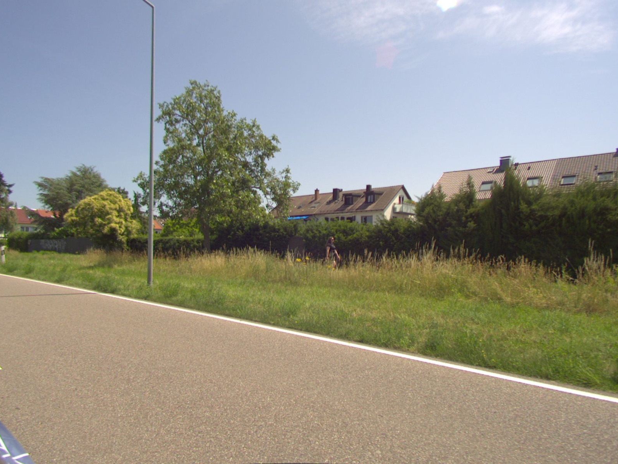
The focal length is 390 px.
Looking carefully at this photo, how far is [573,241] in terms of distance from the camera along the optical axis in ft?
45.2

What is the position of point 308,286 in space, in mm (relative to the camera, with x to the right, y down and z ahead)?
(-38, 1551, 11375)

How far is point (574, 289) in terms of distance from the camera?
8.68 meters

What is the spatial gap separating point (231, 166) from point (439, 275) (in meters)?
17.9

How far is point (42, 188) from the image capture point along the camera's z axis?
48623mm

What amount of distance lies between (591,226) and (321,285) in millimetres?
9576

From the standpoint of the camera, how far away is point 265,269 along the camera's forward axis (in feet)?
42.9

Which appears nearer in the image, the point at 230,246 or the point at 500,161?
the point at 230,246

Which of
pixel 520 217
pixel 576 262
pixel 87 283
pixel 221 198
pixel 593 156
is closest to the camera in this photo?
pixel 87 283

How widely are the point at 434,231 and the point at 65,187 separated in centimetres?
5228

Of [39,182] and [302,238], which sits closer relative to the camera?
[302,238]

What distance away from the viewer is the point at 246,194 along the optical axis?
25774 millimetres

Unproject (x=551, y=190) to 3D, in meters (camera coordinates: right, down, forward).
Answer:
(9.15, -1.52, 14.92)

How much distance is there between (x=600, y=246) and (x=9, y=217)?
8346 centimetres

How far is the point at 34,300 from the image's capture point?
30.7ft

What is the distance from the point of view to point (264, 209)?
25.3 meters

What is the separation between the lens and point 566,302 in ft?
24.9

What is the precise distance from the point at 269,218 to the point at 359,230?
8.43 meters

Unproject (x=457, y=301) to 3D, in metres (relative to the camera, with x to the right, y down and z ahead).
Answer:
(3.16, 1.44, 8.39)

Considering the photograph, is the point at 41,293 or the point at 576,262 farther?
the point at 576,262

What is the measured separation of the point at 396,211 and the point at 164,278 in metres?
43.1

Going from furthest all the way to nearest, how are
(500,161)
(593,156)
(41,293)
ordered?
(500,161) → (593,156) → (41,293)

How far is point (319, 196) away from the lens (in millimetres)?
64683
